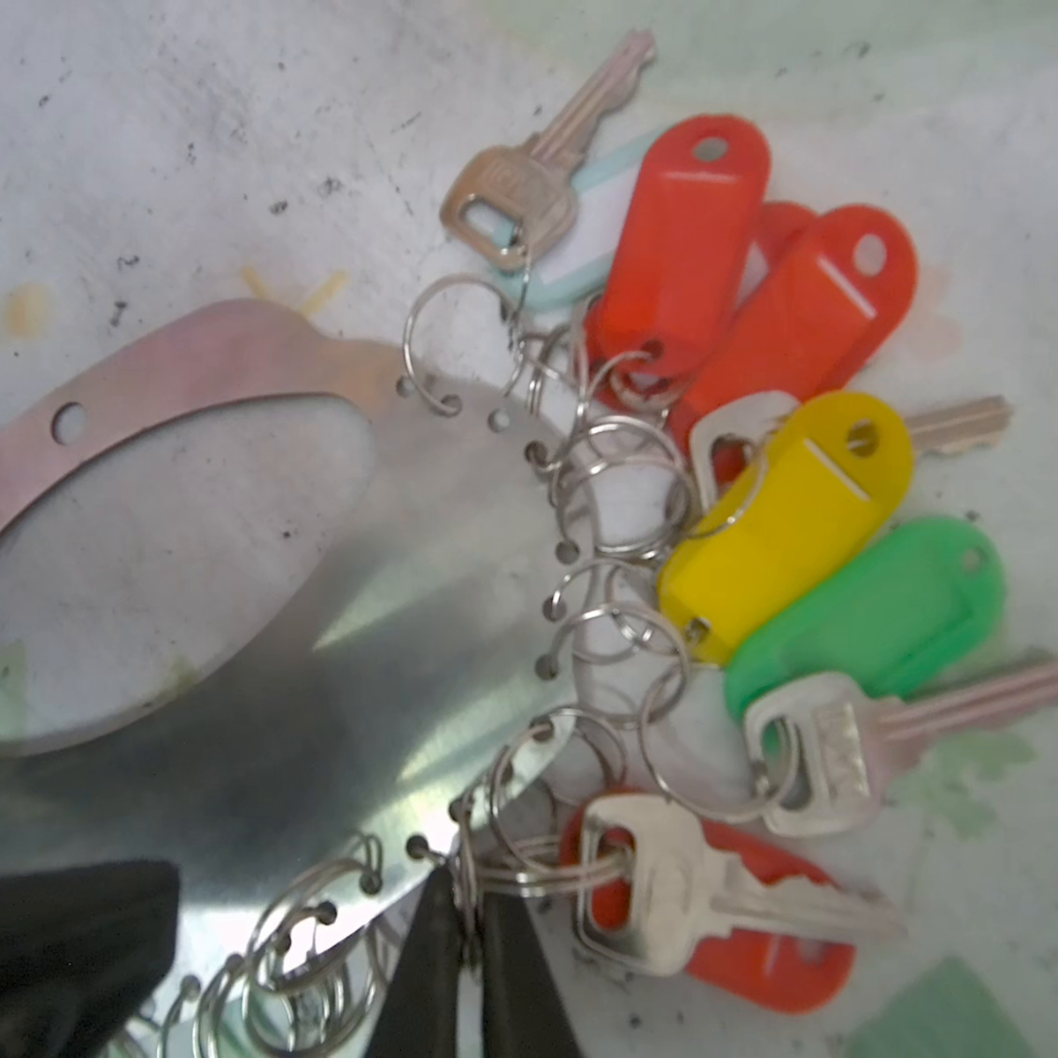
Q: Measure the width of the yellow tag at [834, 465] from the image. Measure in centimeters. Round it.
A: 2
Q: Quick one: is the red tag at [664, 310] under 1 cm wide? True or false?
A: False.
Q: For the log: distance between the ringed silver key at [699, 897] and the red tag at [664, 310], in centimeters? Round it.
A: 9
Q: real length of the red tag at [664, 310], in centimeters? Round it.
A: 5
